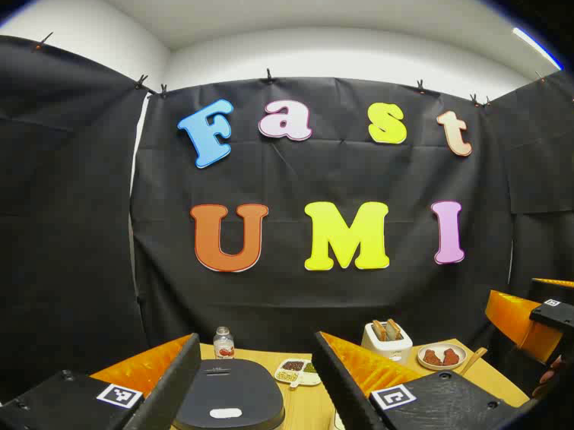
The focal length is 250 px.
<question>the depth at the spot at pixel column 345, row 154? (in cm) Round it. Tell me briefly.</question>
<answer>I'd estimate 95 cm.</answer>
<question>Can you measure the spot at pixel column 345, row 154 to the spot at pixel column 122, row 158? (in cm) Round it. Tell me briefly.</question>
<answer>95 cm or so.</answer>
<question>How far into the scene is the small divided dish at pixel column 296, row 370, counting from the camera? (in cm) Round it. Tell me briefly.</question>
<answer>Roughly 61 cm.</answer>
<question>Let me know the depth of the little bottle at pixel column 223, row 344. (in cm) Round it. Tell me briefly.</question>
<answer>Roughly 58 cm.</answer>
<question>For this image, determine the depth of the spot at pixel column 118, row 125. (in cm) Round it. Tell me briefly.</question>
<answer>The depth is 80 cm.</answer>
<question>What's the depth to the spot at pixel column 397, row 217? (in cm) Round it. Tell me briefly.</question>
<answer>The camera is 90 cm from the spot at pixel column 397, row 217.</answer>
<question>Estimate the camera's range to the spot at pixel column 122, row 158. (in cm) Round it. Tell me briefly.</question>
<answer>It's 84 cm away.</answer>
